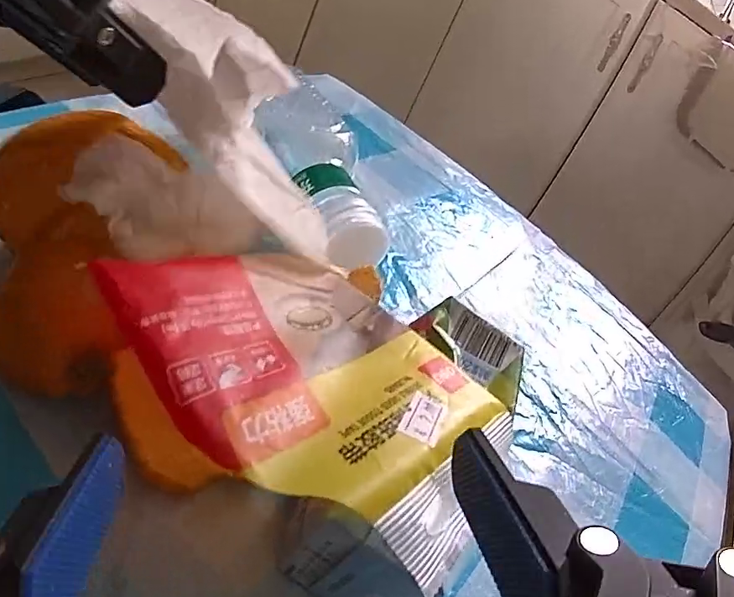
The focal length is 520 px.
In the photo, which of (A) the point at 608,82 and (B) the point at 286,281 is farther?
(A) the point at 608,82

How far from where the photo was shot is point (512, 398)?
0.658ft

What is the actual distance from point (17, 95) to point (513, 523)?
117.4 cm

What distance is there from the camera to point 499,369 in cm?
21.0

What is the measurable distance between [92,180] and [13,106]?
1018mm

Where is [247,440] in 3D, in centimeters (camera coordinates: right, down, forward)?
(-2.8, 3.4, 11.9)

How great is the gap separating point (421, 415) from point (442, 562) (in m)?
0.04

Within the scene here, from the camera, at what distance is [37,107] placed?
0.875 ft

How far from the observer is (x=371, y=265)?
248mm

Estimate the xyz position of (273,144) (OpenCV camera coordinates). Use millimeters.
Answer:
(-47, -80, 258)

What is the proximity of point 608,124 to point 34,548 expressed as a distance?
3.577 ft

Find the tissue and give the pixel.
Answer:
[229,80]

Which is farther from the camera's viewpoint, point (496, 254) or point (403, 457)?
point (496, 254)

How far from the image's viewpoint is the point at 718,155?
741mm

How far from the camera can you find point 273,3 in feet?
4.02

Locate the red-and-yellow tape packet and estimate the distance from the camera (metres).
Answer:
(288, 366), 0.147 metres

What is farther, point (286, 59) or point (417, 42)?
point (286, 59)

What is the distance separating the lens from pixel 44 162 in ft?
0.48

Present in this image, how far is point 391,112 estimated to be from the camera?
119.7 cm
